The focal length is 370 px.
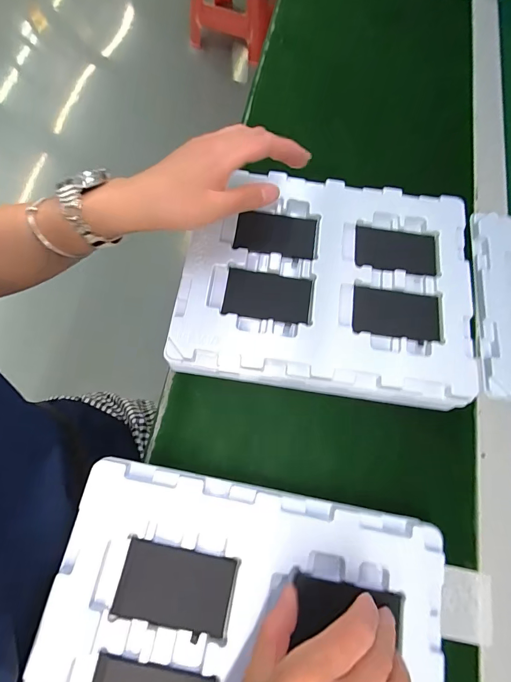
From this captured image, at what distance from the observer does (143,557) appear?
0.898 feet

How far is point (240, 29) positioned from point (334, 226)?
181.3 centimetres

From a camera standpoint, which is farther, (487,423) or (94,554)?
(487,423)

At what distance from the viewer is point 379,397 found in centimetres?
35.0

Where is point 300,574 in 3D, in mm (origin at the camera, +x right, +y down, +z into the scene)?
(33, 170, 271)

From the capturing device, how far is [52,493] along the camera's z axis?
0.28 m

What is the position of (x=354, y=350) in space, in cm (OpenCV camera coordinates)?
(8.9, 0.9, 33.2)

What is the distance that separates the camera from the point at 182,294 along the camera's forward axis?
1.131 ft

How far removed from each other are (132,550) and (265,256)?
27.5 centimetres

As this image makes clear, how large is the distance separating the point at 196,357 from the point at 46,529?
6.57 inches

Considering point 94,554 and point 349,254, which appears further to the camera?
point 349,254

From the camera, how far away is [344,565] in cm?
27.6

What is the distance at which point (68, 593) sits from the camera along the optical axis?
25.9 centimetres

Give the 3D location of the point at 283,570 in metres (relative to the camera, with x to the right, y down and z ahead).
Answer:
(0.020, 0.168, 0.271)

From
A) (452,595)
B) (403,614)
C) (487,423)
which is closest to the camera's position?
(403,614)

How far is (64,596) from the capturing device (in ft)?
0.84

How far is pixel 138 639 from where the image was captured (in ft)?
0.84

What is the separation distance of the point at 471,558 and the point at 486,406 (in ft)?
0.44

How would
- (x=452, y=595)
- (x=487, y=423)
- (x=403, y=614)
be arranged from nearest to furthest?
1. (x=403, y=614)
2. (x=452, y=595)
3. (x=487, y=423)

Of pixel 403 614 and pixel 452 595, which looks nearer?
pixel 403 614

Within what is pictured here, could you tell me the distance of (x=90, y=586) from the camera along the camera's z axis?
263 mm

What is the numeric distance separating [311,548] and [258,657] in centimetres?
7.5

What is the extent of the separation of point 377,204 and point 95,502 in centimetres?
37.9
